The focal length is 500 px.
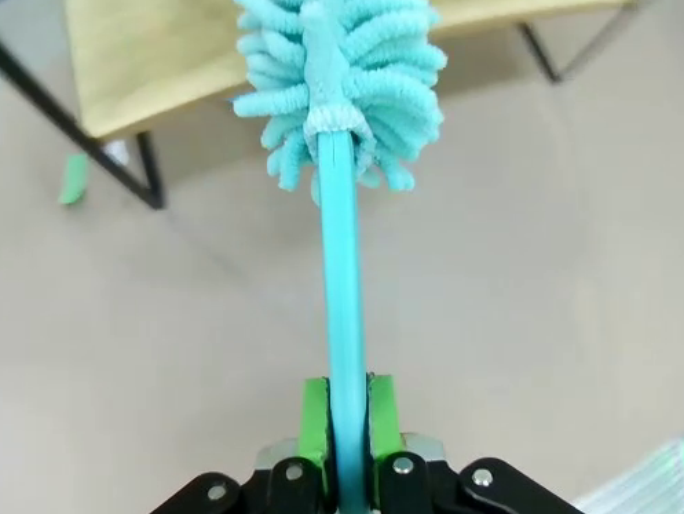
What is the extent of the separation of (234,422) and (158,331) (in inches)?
3.92

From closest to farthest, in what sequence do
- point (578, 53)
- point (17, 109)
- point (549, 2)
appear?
1. point (549, 2)
2. point (17, 109)
3. point (578, 53)

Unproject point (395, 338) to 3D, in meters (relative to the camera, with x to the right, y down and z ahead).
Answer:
(0.045, 0.068, 0.414)

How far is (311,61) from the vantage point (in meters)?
0.122

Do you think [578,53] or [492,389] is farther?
[578,53]

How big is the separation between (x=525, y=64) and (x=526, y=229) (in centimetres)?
17.4

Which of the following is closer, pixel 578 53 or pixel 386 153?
pixel 386 153

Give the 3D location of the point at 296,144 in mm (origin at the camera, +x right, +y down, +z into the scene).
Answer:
(-13, -32, 141)

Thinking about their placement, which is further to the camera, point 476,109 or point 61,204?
point 476,109

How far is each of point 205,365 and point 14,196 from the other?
0.822 ft

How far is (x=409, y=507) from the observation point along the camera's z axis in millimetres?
88

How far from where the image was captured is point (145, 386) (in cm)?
39.2

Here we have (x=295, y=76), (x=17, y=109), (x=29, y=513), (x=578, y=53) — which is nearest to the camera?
(x=295, y=76)

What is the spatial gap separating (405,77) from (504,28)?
1.372 ft

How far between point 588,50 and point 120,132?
0.472 meters

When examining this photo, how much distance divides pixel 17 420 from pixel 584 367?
530 millimetres

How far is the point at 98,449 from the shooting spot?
380 mm

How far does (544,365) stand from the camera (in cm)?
42.0

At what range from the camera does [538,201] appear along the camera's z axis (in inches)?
17.36

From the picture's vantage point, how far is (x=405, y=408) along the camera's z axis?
0.406 meters

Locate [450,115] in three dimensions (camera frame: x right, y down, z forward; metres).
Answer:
(0.102, -0.132, 0.447)

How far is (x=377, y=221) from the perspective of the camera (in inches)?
16.81

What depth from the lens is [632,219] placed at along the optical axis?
0.447 meters
